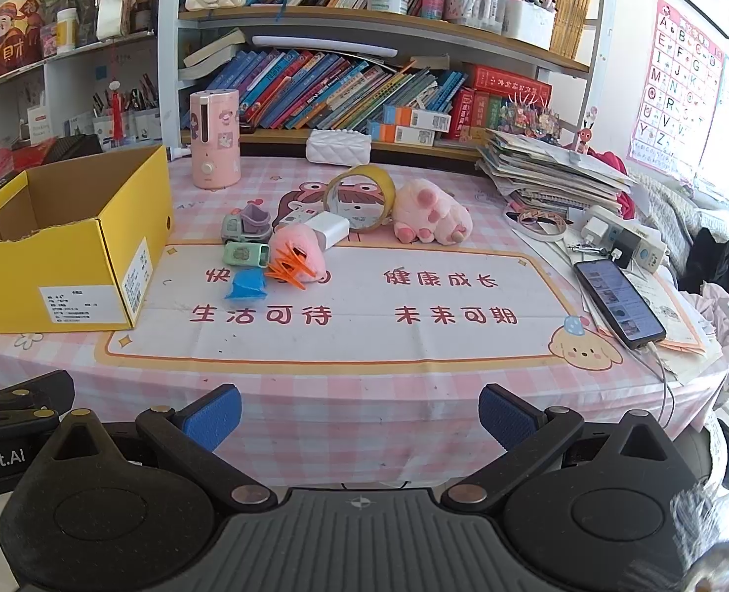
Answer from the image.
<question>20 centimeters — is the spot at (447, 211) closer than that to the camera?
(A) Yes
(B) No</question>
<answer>(B) No</answer>
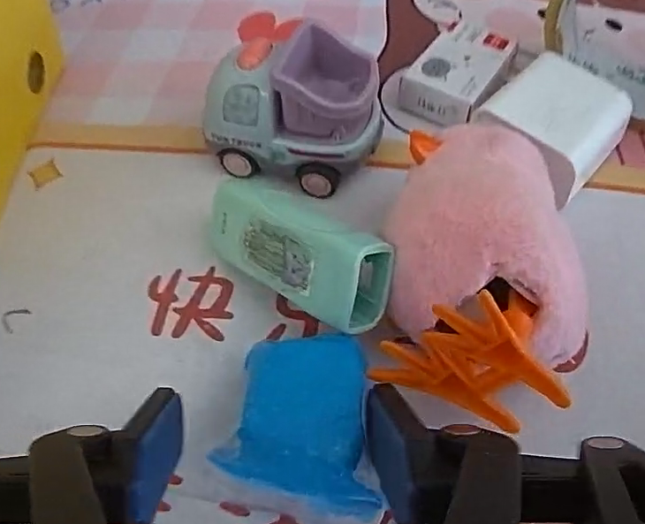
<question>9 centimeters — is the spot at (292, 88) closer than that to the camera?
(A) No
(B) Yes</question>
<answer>(A) No</answer>
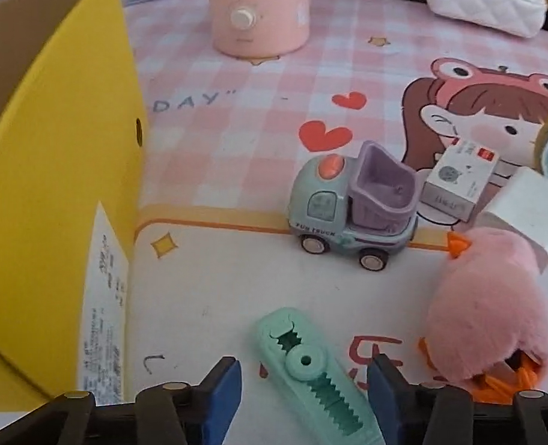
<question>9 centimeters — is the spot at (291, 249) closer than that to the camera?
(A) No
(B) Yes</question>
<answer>(A) No</answer>
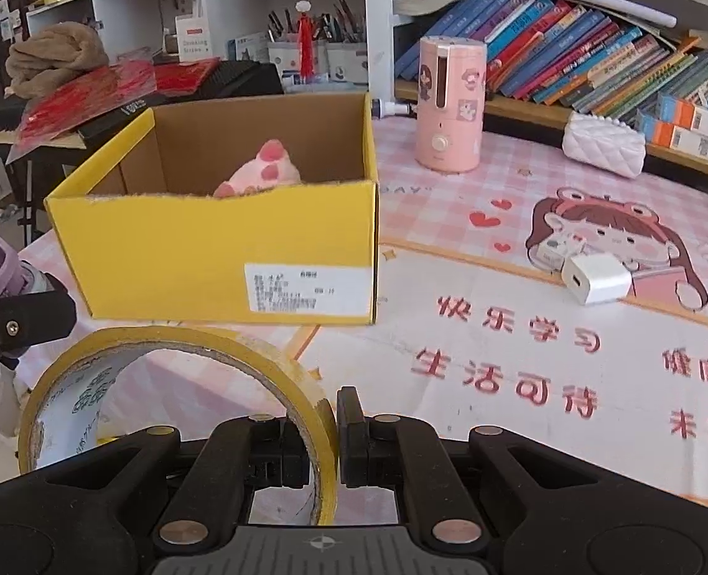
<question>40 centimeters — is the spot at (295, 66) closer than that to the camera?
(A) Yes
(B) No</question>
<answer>(B) No</answer>
